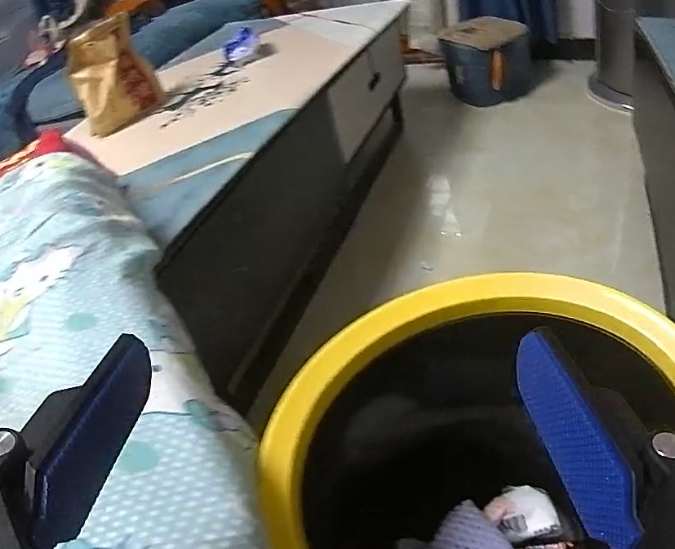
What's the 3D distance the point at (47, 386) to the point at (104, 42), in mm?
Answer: 926 mm
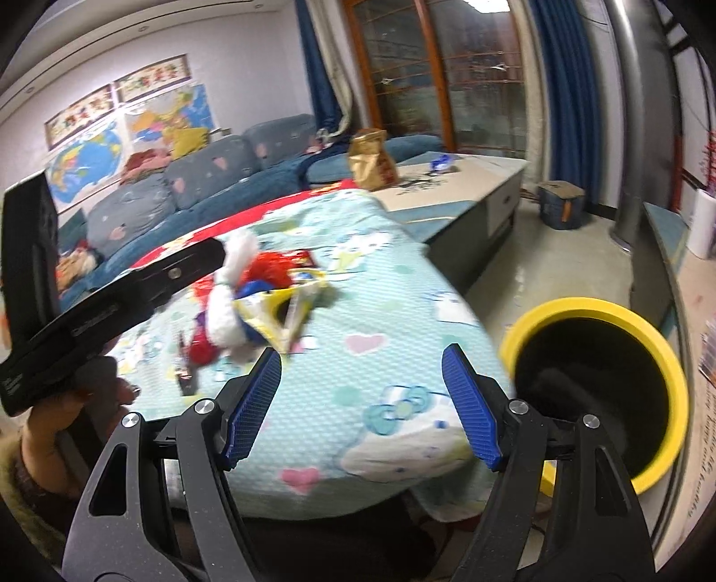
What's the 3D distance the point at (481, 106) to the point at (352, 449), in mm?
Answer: 2519 mm
